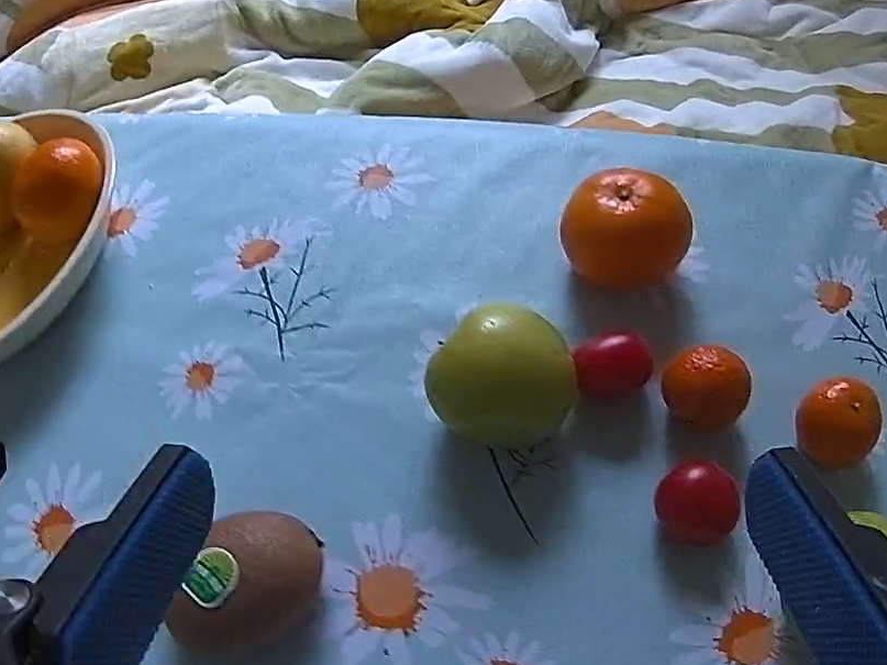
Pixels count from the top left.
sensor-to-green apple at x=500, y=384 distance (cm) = 23.4
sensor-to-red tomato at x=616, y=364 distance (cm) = 25.8
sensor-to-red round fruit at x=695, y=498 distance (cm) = 22.2
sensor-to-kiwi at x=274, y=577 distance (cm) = 20.3
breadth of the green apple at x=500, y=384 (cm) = 5.1
